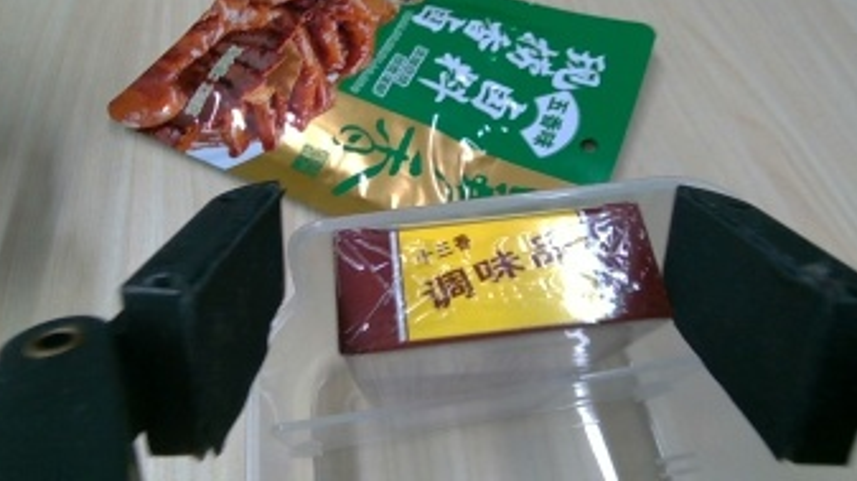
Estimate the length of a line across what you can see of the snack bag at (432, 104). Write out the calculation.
True size ~ 22.5 cm
Edge pixels: (184, 35), (616, 155)
Apparent size = sqrt((616 - 184)**2 + (155 - 35)**2) = 448 px
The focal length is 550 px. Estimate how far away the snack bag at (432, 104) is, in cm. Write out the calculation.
Depth = focal length * true size / apparent size = 550 * 22.5 / 448 = 27.6 cm
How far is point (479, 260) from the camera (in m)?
0.098
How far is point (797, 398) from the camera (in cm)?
6.7
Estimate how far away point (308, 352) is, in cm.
21.2
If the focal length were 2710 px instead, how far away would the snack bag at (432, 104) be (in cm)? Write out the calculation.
Depth = focal length * true size / apparent size = 2710 * 22.5 / 448 = 136.1 cm
